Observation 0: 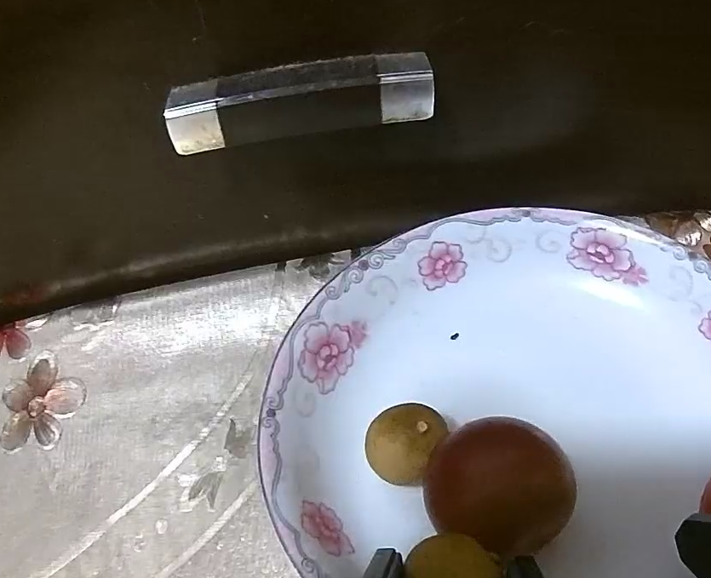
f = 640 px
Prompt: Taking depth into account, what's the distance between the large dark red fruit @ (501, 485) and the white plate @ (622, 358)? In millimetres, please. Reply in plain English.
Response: It's about 93 mm.

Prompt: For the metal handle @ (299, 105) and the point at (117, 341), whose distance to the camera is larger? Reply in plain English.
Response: The more distant is the point at (117, 341).

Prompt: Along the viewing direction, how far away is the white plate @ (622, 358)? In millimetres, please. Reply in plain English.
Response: Roughly 218 mm.

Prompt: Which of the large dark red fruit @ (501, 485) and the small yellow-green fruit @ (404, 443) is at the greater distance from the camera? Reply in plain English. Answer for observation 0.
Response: The small yellow-green fruit is more distant.

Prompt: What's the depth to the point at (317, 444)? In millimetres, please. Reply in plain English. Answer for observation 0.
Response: The depth is 195 mm.

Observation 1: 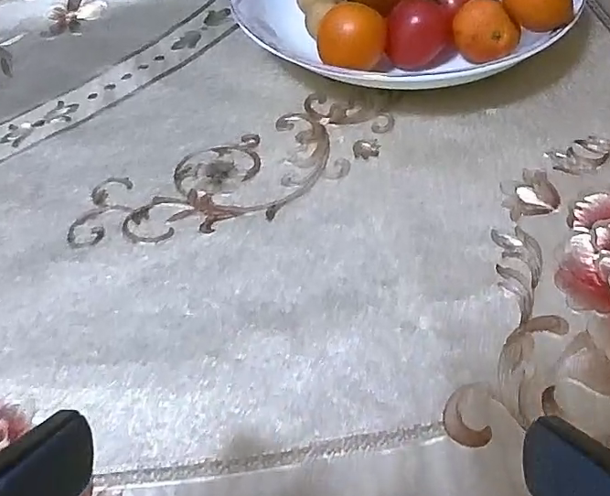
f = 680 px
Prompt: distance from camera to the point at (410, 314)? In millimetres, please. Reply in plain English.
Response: It's about 242 mm away.

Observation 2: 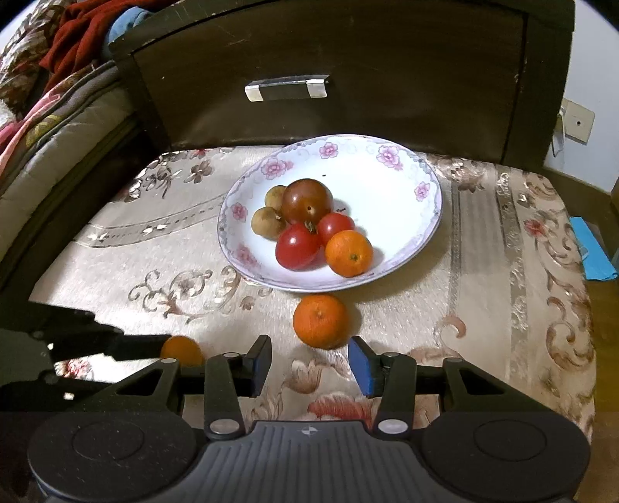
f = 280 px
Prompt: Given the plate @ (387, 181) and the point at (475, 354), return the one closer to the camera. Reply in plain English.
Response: I'd say the point at (475, 354).

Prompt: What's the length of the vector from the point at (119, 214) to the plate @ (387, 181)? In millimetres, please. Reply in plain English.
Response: About 340 mm.

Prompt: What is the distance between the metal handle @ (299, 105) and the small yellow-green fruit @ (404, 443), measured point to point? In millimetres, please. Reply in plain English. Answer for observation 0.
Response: That's roughly 115 mm.

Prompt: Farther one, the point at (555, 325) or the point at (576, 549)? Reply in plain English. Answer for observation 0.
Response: The point at (555, 325), by depth.

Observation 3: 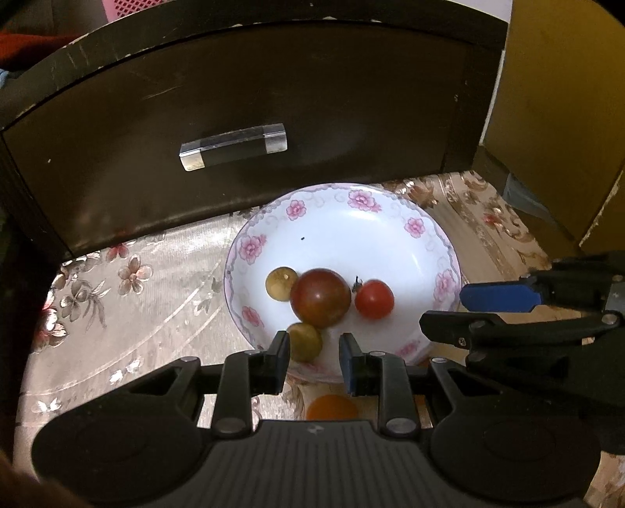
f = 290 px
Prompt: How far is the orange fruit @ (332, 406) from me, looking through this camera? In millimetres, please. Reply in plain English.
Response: Close to 163 mm.

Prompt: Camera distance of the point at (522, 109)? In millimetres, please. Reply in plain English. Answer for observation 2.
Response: 177 mm or so.

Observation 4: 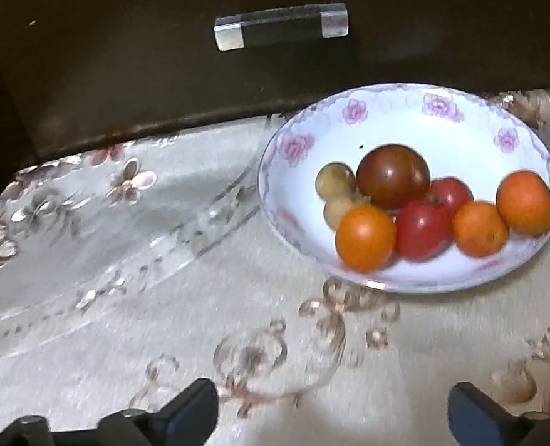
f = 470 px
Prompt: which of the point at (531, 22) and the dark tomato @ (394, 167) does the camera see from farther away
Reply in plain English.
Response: The point at (531, 22) is the more distant one.

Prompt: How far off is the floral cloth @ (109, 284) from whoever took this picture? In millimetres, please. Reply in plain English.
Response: It's 279 mm away.

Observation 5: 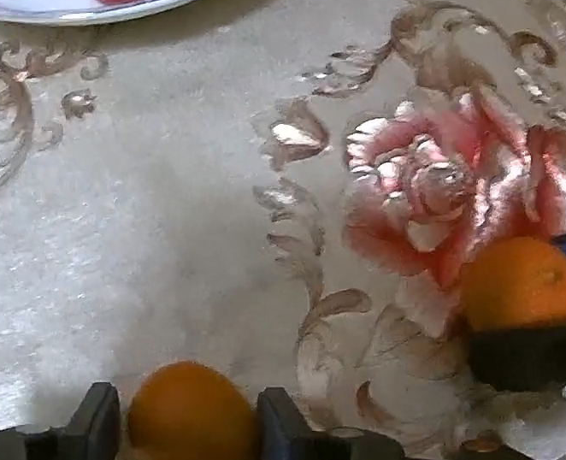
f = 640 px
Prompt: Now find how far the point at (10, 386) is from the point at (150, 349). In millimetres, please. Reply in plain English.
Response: Roughly 41 mm.

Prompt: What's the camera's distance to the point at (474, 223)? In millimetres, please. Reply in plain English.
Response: Close to 203 mm.

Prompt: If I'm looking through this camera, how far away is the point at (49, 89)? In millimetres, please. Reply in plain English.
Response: It's 211 mm away.

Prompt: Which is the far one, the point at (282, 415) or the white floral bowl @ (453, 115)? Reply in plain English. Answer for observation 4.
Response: That's the white floral bowl @ (453, 115).

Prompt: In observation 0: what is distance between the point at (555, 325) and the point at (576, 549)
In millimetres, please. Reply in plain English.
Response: Somewhere around 89 mm.

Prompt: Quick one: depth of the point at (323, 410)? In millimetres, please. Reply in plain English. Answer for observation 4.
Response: About 207 mm.

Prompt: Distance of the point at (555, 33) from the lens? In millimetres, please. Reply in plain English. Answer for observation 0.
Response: It's about 210 mm away.

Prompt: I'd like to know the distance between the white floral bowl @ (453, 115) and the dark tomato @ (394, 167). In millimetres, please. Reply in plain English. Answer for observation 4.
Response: The distance is about 97 mm.

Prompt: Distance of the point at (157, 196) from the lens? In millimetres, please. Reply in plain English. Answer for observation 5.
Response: Approximately 196 mm.

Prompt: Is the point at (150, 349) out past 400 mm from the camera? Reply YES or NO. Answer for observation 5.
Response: NO

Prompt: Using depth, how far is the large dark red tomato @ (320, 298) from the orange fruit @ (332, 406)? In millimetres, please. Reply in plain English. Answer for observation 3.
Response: Around 70 mm, point to point.

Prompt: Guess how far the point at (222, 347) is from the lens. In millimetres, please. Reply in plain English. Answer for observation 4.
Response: 238 mm from the camera.

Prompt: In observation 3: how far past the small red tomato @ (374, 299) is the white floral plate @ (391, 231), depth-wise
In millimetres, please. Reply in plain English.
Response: Roughly 56 mm.

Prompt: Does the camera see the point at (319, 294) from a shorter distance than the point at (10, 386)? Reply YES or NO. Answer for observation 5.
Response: NO

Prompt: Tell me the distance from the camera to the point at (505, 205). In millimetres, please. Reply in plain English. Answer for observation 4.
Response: Estimated at 213 mm.

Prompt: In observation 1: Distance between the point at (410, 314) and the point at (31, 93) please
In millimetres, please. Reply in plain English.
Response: The distance is about 240 mm.

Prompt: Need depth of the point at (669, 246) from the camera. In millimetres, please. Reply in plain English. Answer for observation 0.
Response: Estimated at 220 mm.

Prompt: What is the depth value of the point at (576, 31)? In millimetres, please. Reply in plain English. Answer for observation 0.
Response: 210 mm, roughly.

